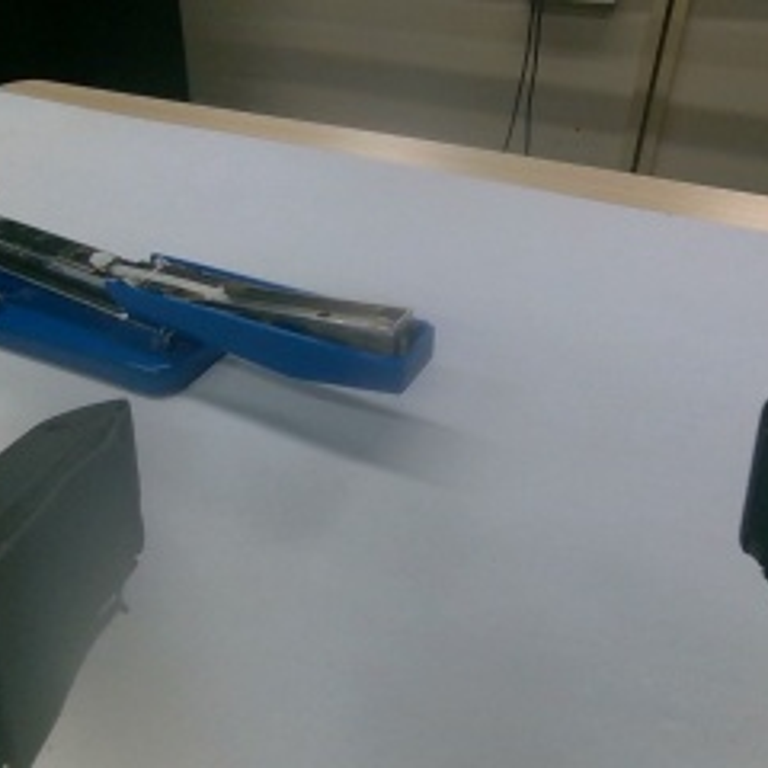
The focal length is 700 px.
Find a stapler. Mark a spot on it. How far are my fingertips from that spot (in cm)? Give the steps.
Where the fingertips would meet: pixel (434, 423), depth ≈ 11.2 cm
Stapler: pixel (132, 321), depth ≈ 24.1 cm
Forward = object depth - fingertip depth = 24.1 - 11.2 = 12.9 cm
Right of the fingertips ≈ -9.4 cm
Down from the fingertips ≈ -2.8 cm
Total distance = √(forward² + right² + down²) = √(12.9² + (-9.4)² + (-2.8)²) = 16.2 cm
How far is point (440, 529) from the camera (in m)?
0.190
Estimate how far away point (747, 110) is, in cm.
126.5
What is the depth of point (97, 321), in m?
0.249
